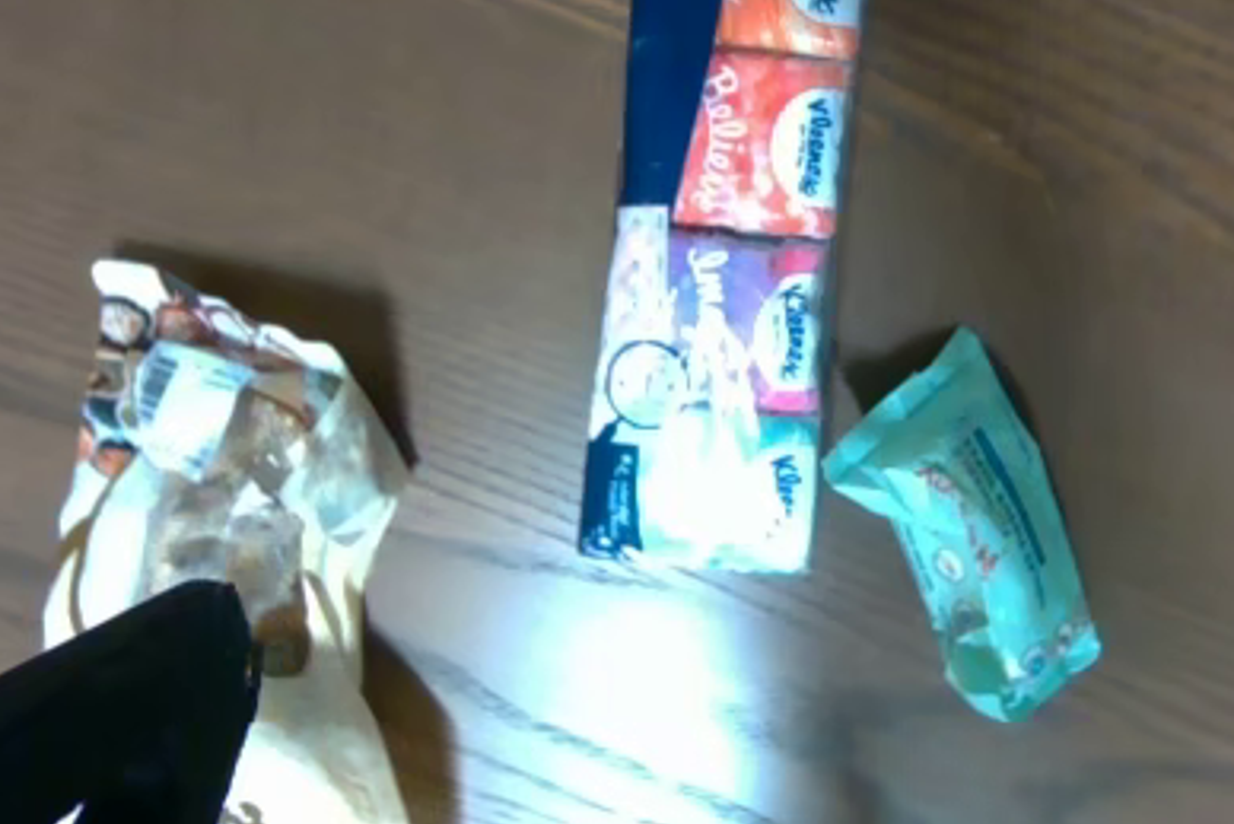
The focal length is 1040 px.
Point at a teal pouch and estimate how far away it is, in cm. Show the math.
Position in the image: (936, 462)
Edge pixels: (894, 396), (1066, 679)
Span in the image = √((1066 - 894)² + (679 - 396)²) = 331 px
Real span ≈ 11.5 cm
Depth = focal length · real span / span in the image = 1040 · 11.5 / 331 = 36.1 cm
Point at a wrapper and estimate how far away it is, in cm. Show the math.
Position in the image: (236, 478)
Edge pixels: (60, 557), (372, 552)
Span in the image = √((372 - 60)² + (557 - 552)²) = 312 px
Real span ≈ 11.0 cm
Depth = focal length · real span / span in the image = 1040 · 11.0 / 312 = 36.7 cm
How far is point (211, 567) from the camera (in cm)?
34.7
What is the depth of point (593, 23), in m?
0.375
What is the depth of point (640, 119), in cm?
31.8
